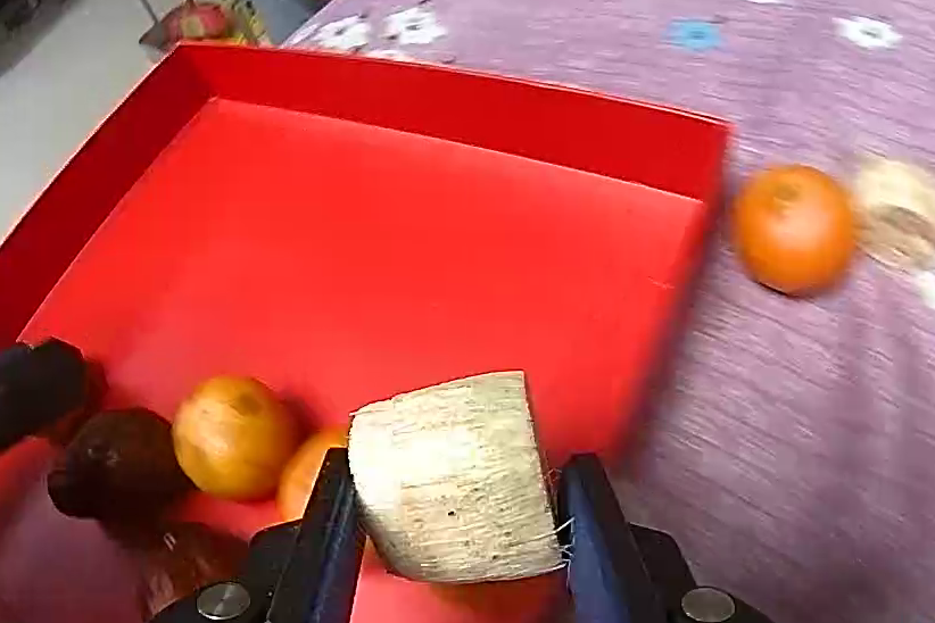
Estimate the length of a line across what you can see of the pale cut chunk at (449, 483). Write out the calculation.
Real size: about 3.4 cm
Edge pixels: (429, 386), (471, 585)
Size in the image = sqrt((471 - 429)^2 + (585 - 386)^2) = 203 px
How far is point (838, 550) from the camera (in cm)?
13.7
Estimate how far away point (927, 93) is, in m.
0.208
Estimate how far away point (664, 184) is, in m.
0.207
